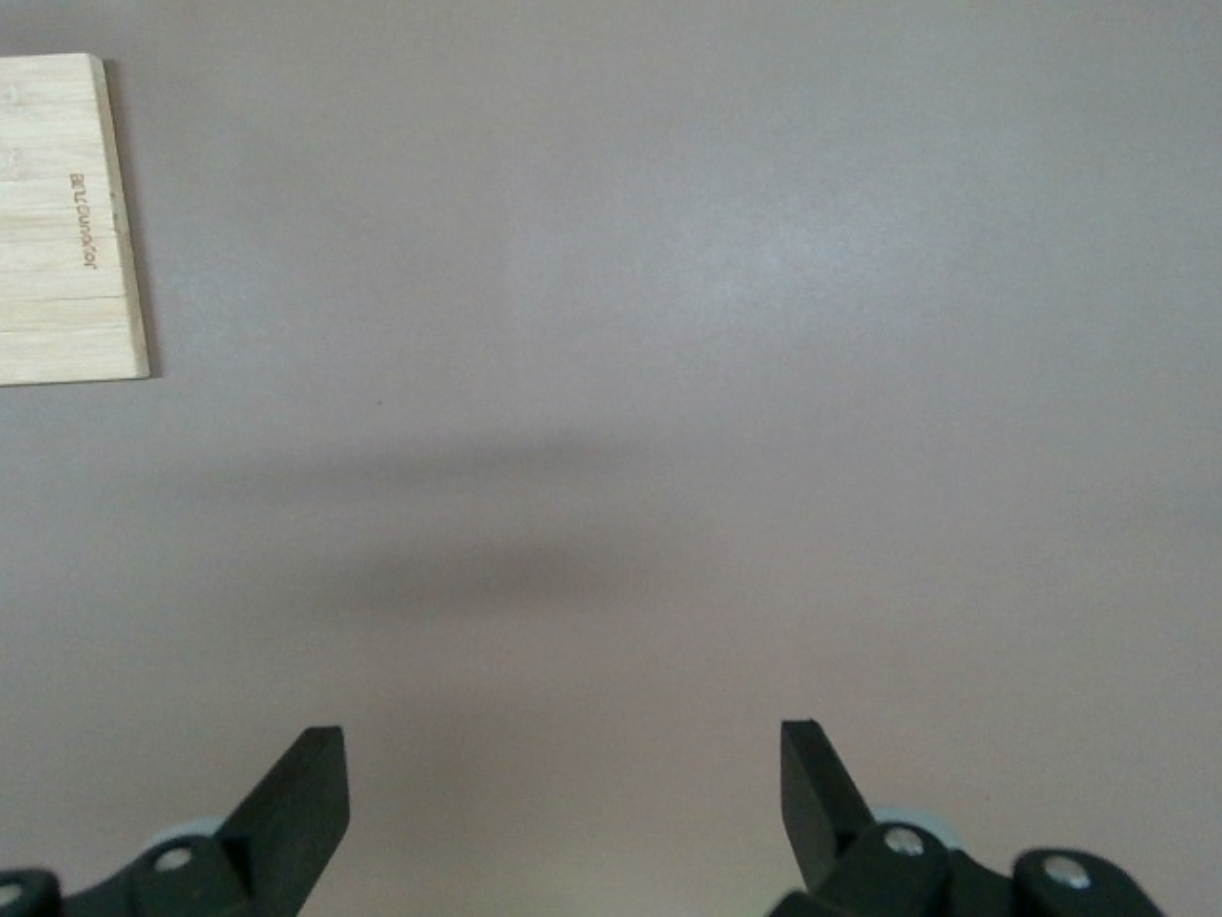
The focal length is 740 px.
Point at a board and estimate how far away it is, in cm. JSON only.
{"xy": [69, 297], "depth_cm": 55.6}
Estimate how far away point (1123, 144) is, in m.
0.53
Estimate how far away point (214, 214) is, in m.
0.56
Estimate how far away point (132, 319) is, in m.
0.56
